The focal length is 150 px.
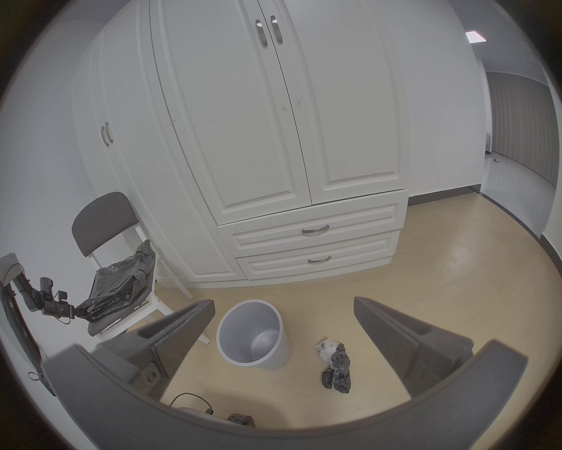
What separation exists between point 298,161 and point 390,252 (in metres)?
0.634

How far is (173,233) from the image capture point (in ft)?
2.157

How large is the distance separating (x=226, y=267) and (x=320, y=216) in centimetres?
55.1

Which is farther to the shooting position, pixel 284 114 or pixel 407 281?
pixel 407 281

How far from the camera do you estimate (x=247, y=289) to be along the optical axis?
85.0cm

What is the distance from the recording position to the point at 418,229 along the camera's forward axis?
860 mm

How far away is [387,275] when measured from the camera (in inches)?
26.75

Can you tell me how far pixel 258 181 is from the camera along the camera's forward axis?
51.4cm

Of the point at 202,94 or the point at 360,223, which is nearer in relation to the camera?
the point at 202,94

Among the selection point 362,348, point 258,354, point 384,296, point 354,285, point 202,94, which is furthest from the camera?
point 354,285

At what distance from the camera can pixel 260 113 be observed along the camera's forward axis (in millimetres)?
393

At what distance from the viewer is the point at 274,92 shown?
1.174ft

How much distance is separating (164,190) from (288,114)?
0.566 m

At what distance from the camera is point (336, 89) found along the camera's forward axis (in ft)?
1.115

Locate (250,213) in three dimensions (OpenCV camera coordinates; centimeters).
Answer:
(-12.1, -4.8, 58.1)

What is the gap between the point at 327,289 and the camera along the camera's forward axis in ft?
2.389

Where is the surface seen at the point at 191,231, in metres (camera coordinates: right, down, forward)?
(-0.418, 0.027, 0.644)

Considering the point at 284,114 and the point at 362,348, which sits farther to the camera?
the point at 362,348

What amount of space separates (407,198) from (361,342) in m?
0.602

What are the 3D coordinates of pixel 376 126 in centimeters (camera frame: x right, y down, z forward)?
(30.7, -31.9, 38.7)

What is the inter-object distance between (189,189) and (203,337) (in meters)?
0.680

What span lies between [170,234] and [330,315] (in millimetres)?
866

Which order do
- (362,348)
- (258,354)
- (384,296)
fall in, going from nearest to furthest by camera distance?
(362,348)
(258,354)
(384,296)
